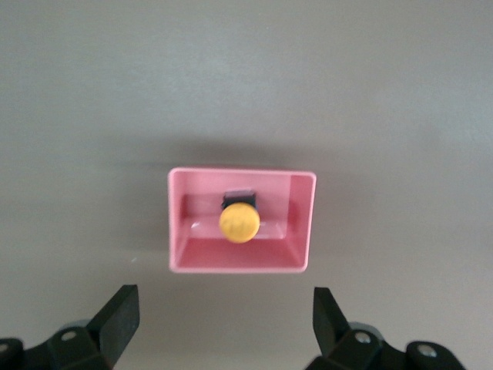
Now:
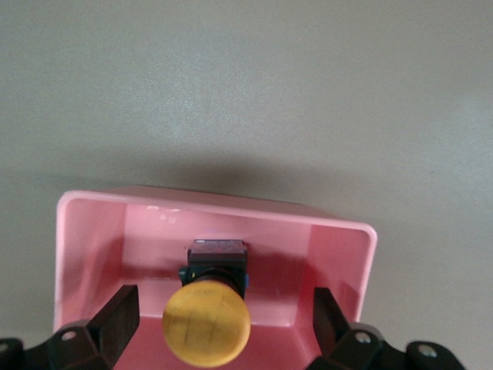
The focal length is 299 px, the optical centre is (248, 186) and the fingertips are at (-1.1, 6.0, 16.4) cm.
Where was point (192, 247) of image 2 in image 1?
[225, 194]
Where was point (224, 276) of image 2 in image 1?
[245, 202]
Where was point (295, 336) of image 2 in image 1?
[287, 242]
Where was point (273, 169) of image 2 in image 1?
[265, 147]
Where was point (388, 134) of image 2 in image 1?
[330, 122]
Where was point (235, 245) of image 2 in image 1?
[248, 192]
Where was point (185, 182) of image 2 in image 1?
[218, 159]
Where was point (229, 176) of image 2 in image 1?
[242, 154]
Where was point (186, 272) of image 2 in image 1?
[225, 204]
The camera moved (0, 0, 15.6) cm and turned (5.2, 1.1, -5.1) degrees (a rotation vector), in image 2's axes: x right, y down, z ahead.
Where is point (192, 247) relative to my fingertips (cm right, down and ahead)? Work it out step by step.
Match in image 1: (225, 194)
Lens distortion: small
Corrected for the turn = (225, 194) rotated by (-5.2, -1.1, 5.1) degrees = (217, 219)
Parallax in y = 219 - 247 = -28 px
Pixels from centre = 219 - 186 = 33 px
Depth = (focal length * move down - pixels from centre * move ahead) / parallax = (299 * 0 - 33 * 15.6) / (-28) = (0 - 514.8) / (-28) = -514.8 / (-28) = 18.4 cm
Right of the camera = (x - centre x) * depth / focal length = (192 - 248) * 18.4 / 299 = -3.4 cm
Down from the camera = (y - centre y) * depth / focal length = (247 - 186) * 18.4 / 299 = 3.8 cm
From the fingertips = (right, down, depth) - fingertips = (-3.4, 3.8, 18.4) - (-1.1, 6.0, 16.4) = (-2.3, -2.2, 2.0) cm
Between the fingers? no
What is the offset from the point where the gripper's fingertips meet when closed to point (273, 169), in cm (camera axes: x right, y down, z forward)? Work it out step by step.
Match in image 1: (265, 147)
Lens distortion: small, but the point shifts too little to triangulate reliably
Estimated depth: about 20.0 cm
Right of the camera = (x - centre x) * depth / focal length = (273 - 248) * 20.0 / 299 = 1.7 cm
Down from the camera = (y - centre y) * depth / focal length = (169 - 186) * 20.0 / 299 = -1.1 cm
From the fingertips = (right, down, depth) - fingertips = (1.7, -1.1, 20.0) - (-1.1, 6.0, 16.4) = (2.8, -7.1, 3.6) cm
Between the fingers? no
